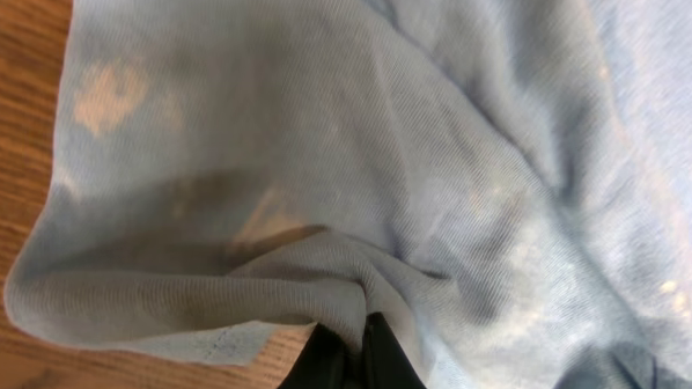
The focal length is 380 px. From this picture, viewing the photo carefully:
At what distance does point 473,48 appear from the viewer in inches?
3.98

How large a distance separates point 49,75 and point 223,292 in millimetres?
70

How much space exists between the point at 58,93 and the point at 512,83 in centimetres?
12.0

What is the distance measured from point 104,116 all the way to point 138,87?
0.47 inches

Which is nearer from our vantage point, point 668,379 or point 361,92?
point 361,92

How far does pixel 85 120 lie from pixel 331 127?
6.4 cm

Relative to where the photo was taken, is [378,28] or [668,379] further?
[668,379]

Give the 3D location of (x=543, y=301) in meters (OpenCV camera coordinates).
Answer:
(0.063, 0.034, 0.118)

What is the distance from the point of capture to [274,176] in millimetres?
107

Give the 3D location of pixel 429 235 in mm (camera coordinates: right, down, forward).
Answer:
(25, 12, 112)

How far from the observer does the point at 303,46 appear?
0.097 m

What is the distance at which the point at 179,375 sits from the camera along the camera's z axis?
0.392 feet

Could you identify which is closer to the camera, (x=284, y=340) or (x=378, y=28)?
(x=378, y=28)

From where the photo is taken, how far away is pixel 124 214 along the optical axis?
0.347 ft

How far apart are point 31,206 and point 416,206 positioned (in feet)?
0.347

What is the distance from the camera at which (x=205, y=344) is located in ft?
0.367

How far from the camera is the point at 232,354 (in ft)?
0.383

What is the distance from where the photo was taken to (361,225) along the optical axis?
111 mm

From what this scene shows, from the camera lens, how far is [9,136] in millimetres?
98

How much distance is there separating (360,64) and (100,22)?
64 mm

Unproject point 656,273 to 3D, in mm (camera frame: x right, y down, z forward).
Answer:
(105, 27, 123)
